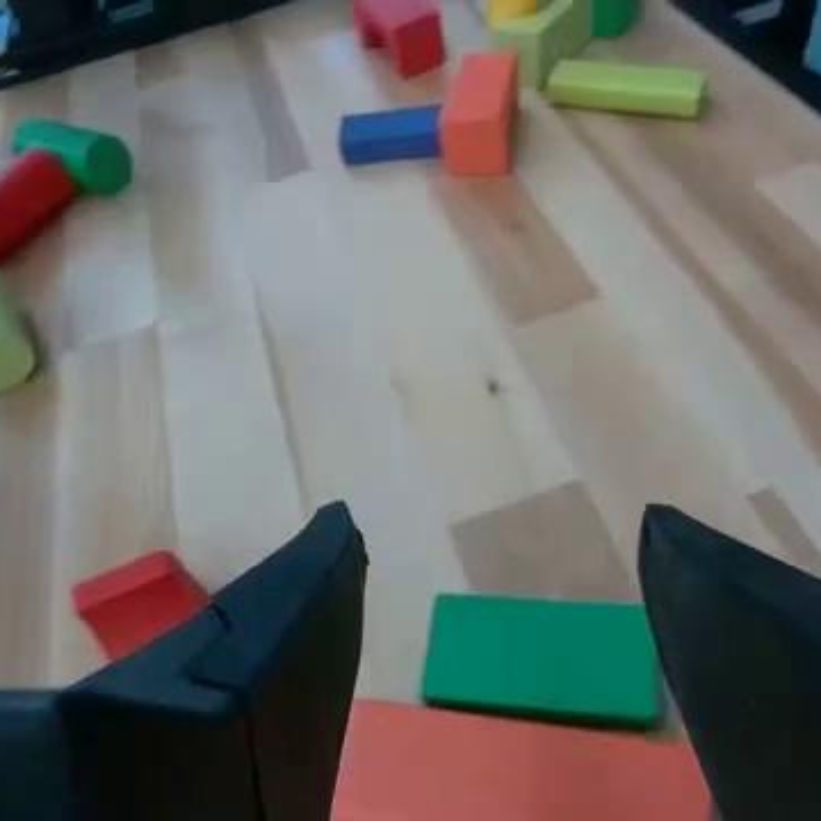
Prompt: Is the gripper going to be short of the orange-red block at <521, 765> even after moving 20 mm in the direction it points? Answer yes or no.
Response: yes

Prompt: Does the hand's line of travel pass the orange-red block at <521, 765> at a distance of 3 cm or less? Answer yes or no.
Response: no

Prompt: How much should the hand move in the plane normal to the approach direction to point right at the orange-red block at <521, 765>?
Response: 11 mm right and 83 mm down

